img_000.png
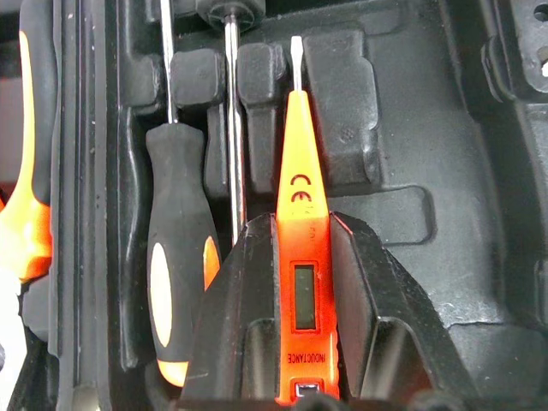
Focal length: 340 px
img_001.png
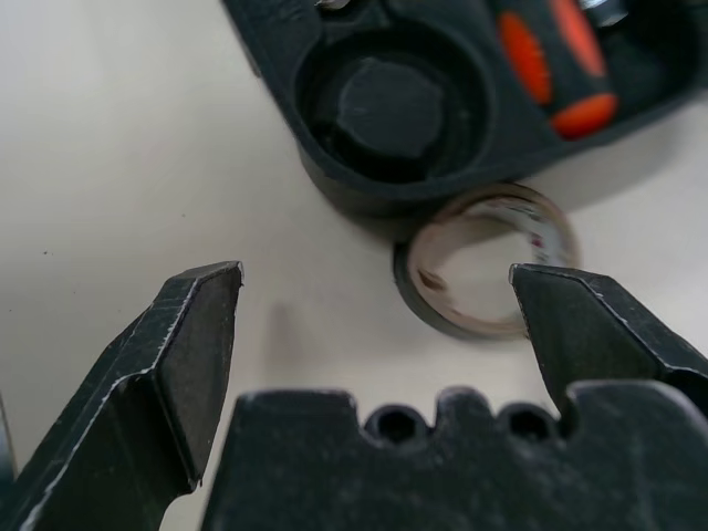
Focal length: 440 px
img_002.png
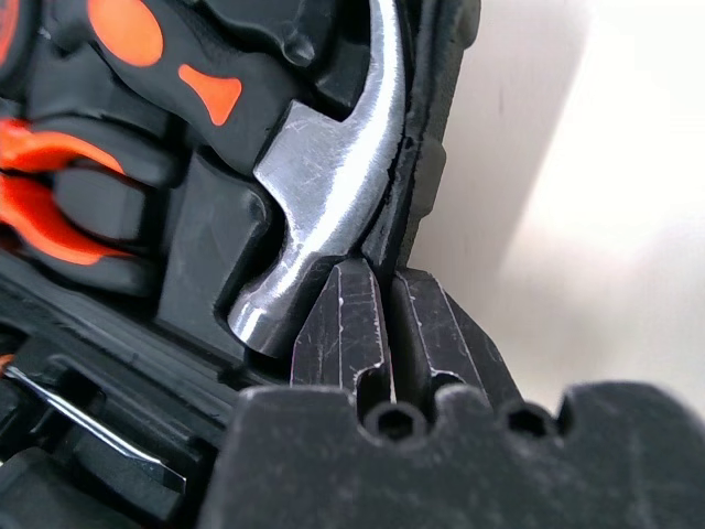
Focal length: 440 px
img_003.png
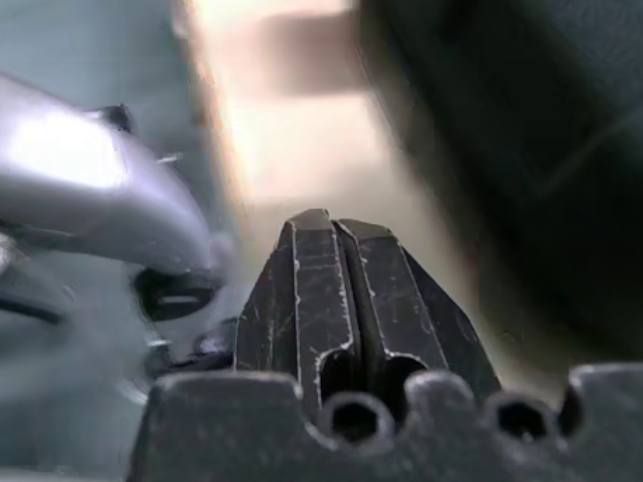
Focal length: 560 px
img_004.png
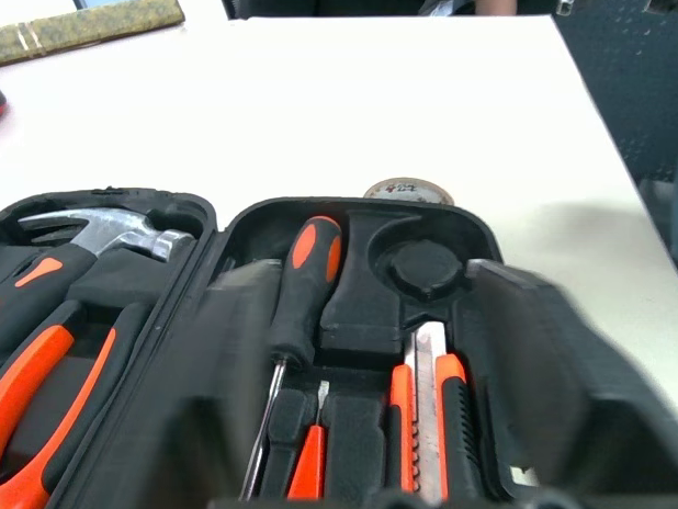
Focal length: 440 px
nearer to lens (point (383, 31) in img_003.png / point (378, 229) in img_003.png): Point (378, 229) in img_003.png
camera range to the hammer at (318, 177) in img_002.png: 10.0 centimetres
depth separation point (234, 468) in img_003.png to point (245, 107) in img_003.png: 9.5 centimetres
